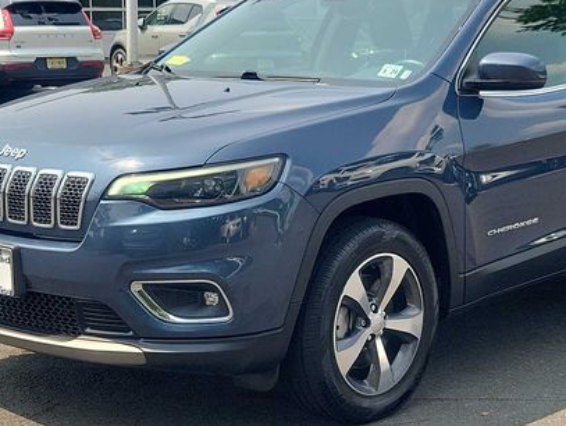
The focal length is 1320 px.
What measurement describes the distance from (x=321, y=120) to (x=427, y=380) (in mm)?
1361

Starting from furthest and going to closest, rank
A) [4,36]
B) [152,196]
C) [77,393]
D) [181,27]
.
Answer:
[181,27], [4,36], [77,393], [152,196]

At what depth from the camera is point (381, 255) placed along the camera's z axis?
16.1 ft

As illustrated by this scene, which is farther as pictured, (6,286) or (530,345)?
(530,345)

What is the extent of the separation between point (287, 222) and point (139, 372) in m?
1.44

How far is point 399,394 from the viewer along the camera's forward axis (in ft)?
16.6

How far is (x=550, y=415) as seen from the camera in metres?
5.07

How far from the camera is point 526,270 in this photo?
5.65 metres

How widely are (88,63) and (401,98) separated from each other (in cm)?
1551

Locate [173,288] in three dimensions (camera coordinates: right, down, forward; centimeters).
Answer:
(-37, 26, 451)

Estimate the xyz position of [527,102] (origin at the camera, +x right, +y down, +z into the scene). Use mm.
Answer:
(1054, -476, 5629)

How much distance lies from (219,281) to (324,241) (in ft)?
1.70

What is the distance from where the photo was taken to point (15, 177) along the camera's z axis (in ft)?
15.5

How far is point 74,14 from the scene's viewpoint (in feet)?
66.9

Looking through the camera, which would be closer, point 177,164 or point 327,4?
point 177,164

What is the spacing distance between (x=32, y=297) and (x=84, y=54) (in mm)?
15779

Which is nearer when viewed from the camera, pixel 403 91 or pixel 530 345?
pixel 403 91

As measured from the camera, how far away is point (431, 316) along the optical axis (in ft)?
16.9

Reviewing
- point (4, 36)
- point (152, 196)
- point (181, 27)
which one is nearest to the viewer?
point (152, 196)

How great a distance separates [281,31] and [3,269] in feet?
6.38

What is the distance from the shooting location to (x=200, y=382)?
219 inches

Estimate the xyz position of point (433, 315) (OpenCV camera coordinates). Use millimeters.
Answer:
(588, 400, 5154)

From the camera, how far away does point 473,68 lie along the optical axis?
544cm
